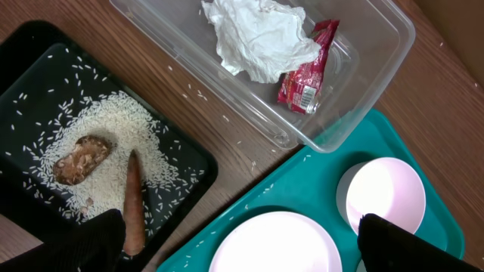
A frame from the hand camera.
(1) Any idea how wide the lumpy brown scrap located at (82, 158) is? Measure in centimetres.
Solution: Roughly 3.3 cm.
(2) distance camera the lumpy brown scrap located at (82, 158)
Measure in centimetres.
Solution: The depth is 27.9 cm.
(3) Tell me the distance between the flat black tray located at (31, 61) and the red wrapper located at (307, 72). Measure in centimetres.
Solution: It's about 34.3 cm.
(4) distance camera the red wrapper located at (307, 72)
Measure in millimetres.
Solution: Roughly 331 mm.
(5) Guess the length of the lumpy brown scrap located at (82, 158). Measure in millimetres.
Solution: Roughly 70 mm at its longest.
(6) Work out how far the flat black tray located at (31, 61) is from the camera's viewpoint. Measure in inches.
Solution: Roughly 11.5 in from the viewpoint.
